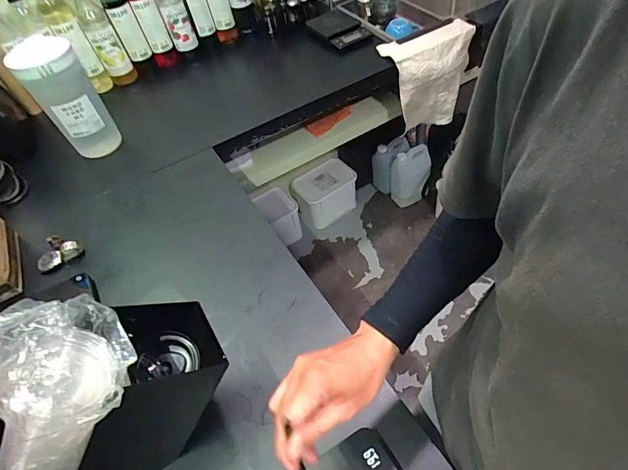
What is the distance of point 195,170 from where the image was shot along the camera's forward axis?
868 millimetres

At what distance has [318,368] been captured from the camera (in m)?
0.359

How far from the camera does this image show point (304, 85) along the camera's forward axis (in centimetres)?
117.5

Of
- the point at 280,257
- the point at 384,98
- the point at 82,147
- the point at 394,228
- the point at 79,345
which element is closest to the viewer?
the point at 79,345

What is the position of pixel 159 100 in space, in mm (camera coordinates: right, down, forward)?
(-448, -392, 1185)

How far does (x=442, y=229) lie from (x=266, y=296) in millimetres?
341

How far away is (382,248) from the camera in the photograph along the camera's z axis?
1800 mm

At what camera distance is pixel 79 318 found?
43.6 centimetres

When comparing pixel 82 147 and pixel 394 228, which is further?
pixel 394 228

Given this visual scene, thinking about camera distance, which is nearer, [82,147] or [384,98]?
[82,147]

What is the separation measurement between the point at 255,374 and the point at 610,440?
0.459m

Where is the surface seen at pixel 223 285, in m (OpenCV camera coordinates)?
(-0.155, 0.087, 0.693)

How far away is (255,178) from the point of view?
3.900 feet

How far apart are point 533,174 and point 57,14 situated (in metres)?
1.161

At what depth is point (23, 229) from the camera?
83.9 cm

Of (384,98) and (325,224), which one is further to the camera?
(325,224)

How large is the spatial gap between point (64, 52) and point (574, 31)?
857mm

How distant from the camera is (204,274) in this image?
712mm

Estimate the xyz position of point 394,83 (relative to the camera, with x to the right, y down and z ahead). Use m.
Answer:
(0.251, -0.473, 1.219)

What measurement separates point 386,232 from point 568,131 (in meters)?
1.695

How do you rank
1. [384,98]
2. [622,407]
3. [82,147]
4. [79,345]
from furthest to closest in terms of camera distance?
1. [384,98]
2. [82,147]
3. [79,345]
4. [622,407]

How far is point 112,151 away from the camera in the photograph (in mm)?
977

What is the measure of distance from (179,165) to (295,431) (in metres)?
0.685
